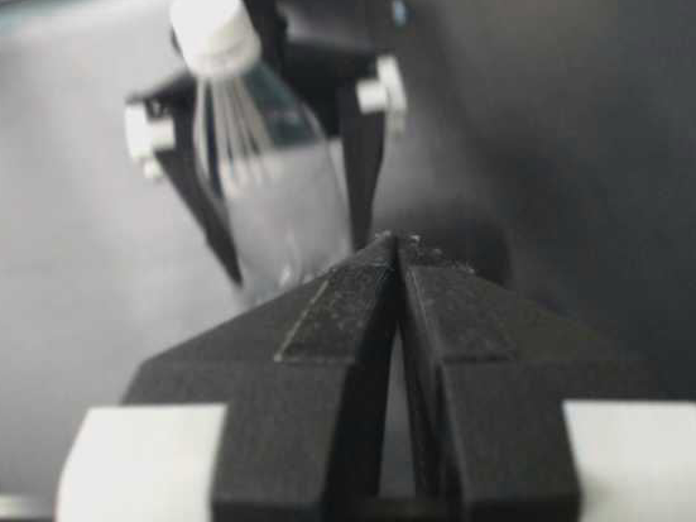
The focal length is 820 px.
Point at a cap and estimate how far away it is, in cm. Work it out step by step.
Pixel: (220, 42)
Opposite edges: (179, 45), (247, 15)
Size in pixels = √((247 - 179)² + (45 - 15)²) = 74 px
Real size ≈ 3.1 cm
Depth = focal length × real size / size in pixels = 820 × 3.1 / 74 = 34.4 cm
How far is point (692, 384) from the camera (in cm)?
42.0
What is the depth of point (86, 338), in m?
0.50
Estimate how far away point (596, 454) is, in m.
0.08
